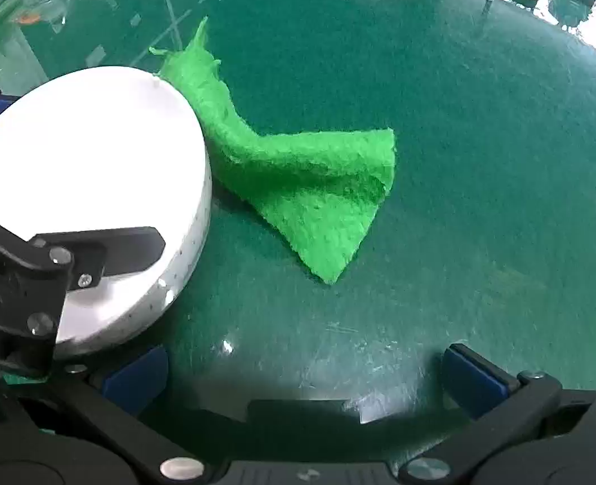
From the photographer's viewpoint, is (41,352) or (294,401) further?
(294,401)

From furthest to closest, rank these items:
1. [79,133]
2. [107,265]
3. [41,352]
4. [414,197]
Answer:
[414,197] → [79,133] → [107,265] → [41,352]

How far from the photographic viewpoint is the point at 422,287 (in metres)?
0.16

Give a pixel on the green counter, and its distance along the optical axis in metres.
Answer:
[506,146], 0.190 metres

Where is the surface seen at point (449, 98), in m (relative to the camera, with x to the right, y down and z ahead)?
(0.080, -0.076, 0.203)

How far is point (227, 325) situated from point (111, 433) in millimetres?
93

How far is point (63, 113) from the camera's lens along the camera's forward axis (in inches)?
5.26

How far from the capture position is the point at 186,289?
16.2 cm

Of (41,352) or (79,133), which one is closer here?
(41,352)

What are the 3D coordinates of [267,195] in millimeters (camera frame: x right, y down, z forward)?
(-12, -18, 162)

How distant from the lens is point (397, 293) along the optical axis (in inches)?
6.30

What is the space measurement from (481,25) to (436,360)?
21.9cm

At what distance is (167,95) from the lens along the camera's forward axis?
0.13m

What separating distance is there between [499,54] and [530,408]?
0.23 metres

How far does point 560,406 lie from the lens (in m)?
0.07

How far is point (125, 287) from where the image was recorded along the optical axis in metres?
0.11

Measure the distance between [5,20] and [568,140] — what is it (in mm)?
433

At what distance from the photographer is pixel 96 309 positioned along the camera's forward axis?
108 mm
